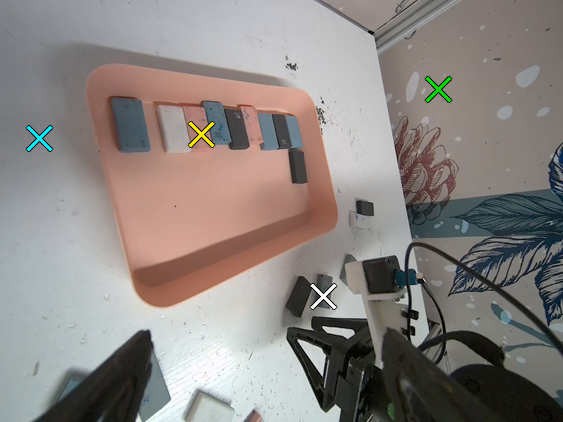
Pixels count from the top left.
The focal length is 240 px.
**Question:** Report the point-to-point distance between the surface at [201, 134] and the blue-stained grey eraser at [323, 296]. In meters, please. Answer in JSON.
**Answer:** {"estimate_m": 0.273}

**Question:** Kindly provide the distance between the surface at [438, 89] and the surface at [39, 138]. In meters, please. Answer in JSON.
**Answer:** {"estimate_m": 0.723}

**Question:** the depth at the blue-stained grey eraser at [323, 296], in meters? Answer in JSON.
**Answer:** {"estimate_m": 0.363}

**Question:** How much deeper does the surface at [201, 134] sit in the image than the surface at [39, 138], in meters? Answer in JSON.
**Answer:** {"estimate_m": 0.079}

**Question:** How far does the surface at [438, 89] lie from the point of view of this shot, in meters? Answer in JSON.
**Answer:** {"estimate_m": 0.580}

